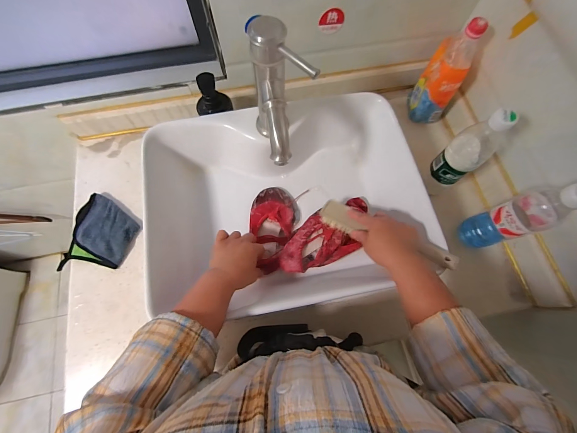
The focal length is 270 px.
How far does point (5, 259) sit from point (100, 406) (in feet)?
4.365

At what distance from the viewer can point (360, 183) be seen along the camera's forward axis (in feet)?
1.897

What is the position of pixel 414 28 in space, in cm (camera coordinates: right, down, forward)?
(26.8, -39.9, 57.4)

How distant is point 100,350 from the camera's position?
49.4 cm

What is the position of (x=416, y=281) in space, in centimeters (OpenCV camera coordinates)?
(17.8, 9.0, 37.4)

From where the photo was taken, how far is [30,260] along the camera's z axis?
1239 millimetres

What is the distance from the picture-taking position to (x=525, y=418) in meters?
0.226

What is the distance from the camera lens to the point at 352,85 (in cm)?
66.2

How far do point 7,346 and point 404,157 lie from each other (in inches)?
65.37

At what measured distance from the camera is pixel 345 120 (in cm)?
56.1

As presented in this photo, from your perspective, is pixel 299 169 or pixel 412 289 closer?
pixel 412 289

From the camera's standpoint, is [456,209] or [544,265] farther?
[456,209]

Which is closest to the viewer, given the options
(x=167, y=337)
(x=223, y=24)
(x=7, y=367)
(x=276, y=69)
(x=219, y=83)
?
(x=167, y=337)

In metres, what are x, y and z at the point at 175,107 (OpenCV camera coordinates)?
(-0.253, -0.244, 0.606)

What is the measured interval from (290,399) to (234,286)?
8.30 inches

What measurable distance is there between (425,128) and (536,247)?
1.073ft

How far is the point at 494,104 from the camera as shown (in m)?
0.540

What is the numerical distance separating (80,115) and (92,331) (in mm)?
444

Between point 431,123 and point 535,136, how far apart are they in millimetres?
220

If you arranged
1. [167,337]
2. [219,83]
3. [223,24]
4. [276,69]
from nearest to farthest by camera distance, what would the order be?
[167,337] < [276,69] < [223,24] < [219,83]

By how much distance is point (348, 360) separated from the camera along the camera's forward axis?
27.1cm

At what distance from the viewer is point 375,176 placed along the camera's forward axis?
0.551 m

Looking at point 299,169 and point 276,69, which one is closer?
point 276,69
